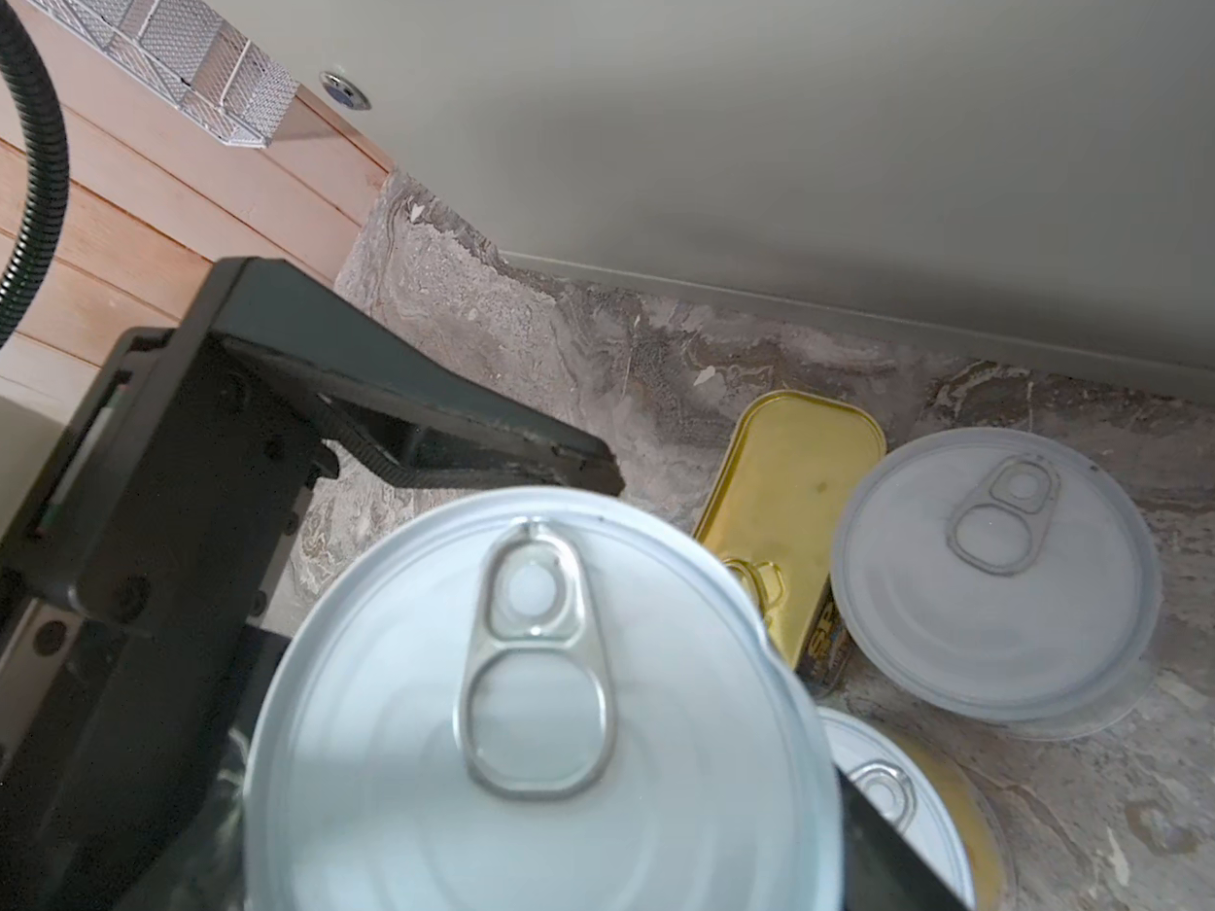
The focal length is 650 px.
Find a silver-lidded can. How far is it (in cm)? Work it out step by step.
Position in the image: (547, 816)
Edge pixels: (251, 752), (829, 752)
Apparent size = 829 - 251 = 578 px
Actual size ≈ 7.2 cm
Depth = focal length · actual size / apparent size = 650 · 7.2 / 578 = 8.1 cm
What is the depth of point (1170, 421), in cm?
20.9
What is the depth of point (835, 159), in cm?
18.9
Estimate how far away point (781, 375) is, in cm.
30.7
